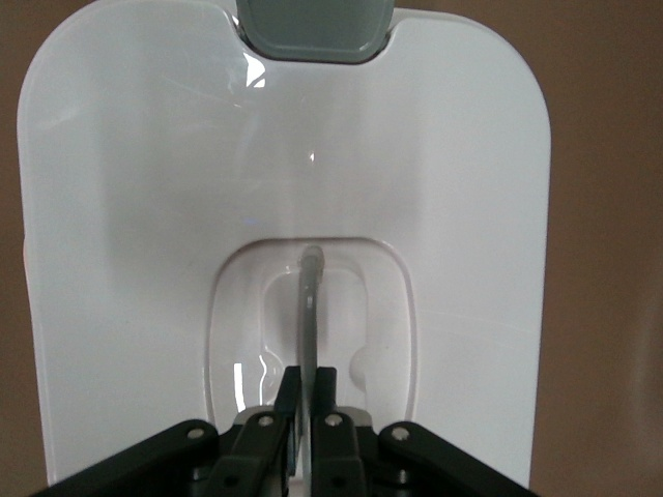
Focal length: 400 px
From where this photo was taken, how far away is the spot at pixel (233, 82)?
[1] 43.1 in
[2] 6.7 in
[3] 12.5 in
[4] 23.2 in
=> 2
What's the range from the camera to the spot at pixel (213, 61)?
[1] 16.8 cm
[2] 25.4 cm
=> 1
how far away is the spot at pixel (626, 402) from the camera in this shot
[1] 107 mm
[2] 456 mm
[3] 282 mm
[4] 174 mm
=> 2
